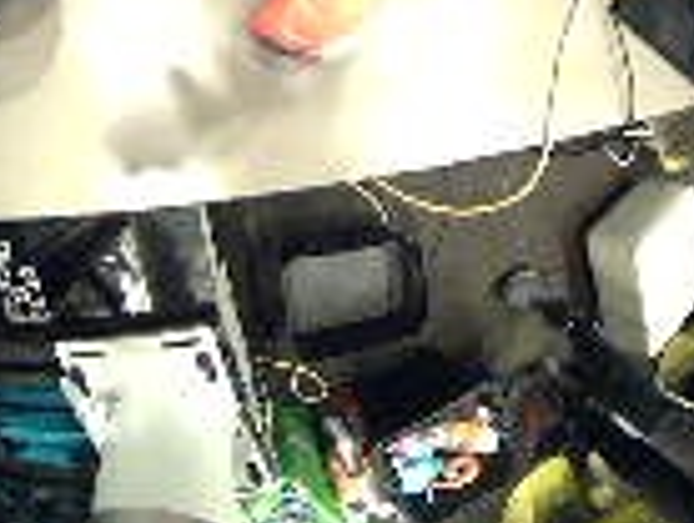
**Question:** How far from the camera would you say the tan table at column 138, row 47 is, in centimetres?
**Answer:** 26.0

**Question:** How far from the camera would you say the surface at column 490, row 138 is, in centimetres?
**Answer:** 37.7

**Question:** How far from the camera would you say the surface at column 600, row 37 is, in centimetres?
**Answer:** 37.9

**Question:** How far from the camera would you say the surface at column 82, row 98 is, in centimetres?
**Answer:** 26.4

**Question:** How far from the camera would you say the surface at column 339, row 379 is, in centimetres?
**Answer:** 124.0

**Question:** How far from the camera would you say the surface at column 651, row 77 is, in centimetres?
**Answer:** 43.4

